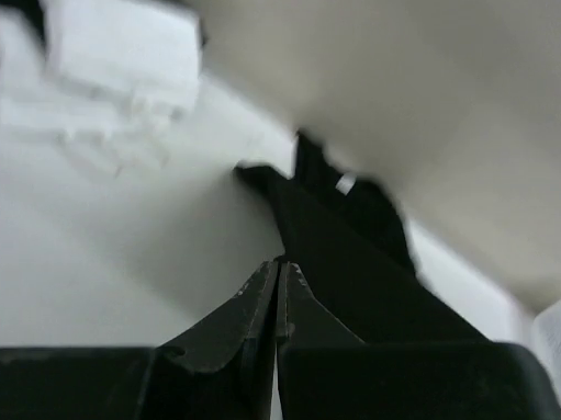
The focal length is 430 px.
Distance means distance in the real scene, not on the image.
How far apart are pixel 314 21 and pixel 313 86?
0.298ft

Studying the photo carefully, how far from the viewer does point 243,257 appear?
0.477m

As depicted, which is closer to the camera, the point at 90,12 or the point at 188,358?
the point at 188,358

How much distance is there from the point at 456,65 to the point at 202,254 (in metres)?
0.385

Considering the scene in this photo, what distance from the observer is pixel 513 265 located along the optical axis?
2.540 ft

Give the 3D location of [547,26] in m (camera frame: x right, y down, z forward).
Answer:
(0.297, -0.204, 0.471)

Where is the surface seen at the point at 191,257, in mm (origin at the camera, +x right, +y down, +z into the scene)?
(-91, 49, 439)

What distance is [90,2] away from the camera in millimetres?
404

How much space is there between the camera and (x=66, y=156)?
0.414 m

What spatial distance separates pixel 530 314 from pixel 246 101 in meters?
0.675

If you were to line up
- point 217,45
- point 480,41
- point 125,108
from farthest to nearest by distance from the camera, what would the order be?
point 217,45 > point 480,41 > point 125,108

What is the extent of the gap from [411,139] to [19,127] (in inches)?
19.24

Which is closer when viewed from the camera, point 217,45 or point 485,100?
point 485,100

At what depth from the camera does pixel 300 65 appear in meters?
0.588

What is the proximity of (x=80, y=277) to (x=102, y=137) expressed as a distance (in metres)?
0.149

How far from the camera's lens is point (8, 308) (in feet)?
1.072

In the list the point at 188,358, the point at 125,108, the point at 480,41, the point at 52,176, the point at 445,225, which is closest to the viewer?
the point at 188,358

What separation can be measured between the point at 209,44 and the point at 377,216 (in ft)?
1.130

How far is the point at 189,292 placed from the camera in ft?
1.377

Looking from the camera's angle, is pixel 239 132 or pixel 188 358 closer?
pixel 188 358

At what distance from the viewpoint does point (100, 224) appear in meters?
0.400

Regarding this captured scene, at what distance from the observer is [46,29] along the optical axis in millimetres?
393

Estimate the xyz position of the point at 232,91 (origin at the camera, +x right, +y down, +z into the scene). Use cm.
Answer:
(-6.7, -16.4, 60.2)
